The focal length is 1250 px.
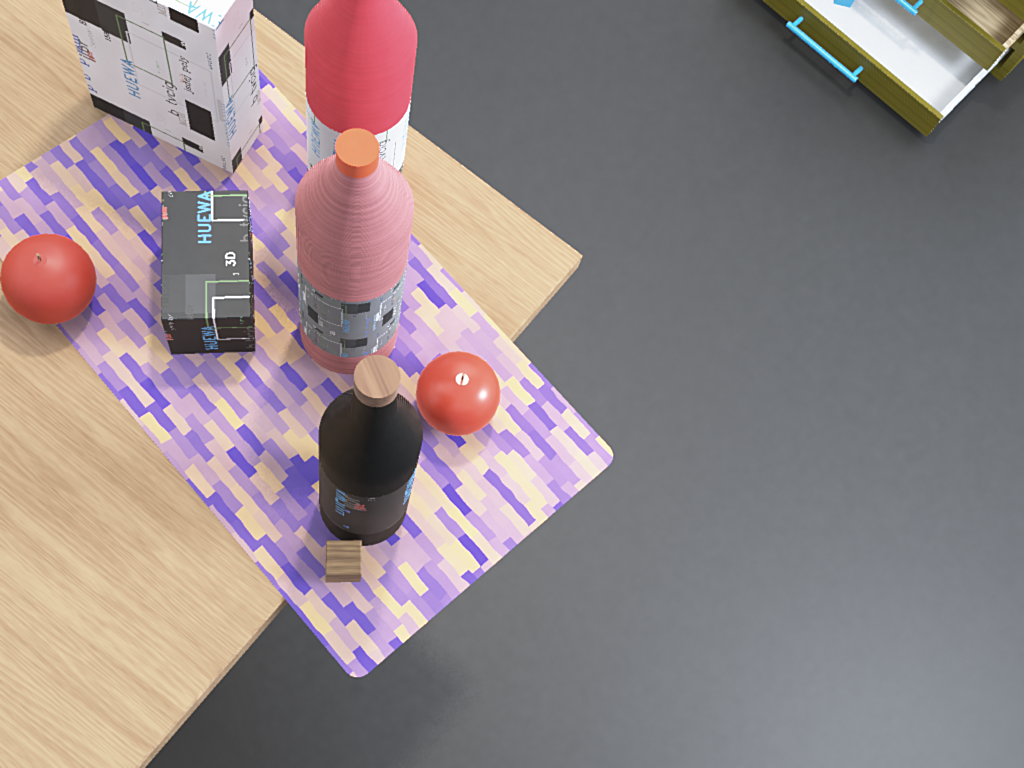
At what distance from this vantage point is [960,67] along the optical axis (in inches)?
94.10

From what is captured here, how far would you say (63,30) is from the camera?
1209 millimetres

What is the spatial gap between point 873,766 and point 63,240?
1.440 m

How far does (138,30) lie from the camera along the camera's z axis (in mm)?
1026

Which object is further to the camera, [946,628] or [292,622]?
[946,628]

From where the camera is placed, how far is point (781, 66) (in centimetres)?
235.7

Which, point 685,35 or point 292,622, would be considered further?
point 685,35

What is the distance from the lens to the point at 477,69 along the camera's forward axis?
88.94 inches

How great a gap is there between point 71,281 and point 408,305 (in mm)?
295

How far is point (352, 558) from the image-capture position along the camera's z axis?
103.2 centimetres

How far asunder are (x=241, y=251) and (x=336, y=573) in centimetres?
28.6

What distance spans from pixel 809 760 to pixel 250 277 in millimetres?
1254

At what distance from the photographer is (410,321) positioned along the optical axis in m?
1.148

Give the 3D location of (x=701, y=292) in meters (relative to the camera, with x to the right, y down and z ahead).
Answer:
(0.328, -0.159, 2.157)

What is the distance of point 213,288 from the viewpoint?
1051 millimetres

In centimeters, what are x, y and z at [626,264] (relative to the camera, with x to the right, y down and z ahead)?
(19.8, -20.7, 215.6)

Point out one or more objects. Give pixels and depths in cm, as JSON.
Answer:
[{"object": "block", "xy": [343, 560], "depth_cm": 103.0}, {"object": "bottle", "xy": [351, 253], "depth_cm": 90.4}]
